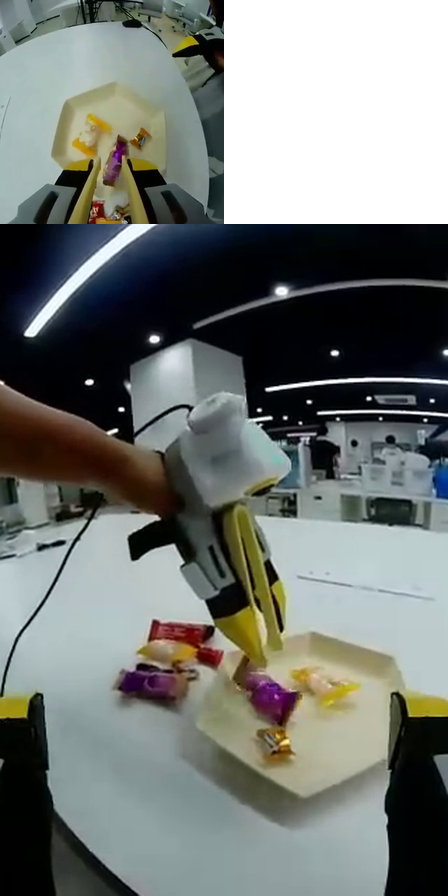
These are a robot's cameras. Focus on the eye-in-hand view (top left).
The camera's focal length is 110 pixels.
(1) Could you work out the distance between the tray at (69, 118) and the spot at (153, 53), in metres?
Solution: 0.325 metres
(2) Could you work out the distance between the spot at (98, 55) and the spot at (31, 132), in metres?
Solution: 0.291 metres
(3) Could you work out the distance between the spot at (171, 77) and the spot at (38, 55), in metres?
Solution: 0.499 metres
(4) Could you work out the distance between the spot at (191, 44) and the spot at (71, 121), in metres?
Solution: 0.252 metres
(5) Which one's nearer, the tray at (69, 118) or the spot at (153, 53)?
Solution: The tray at (69, 118)
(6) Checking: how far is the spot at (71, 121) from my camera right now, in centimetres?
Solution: 22.0 centimetres
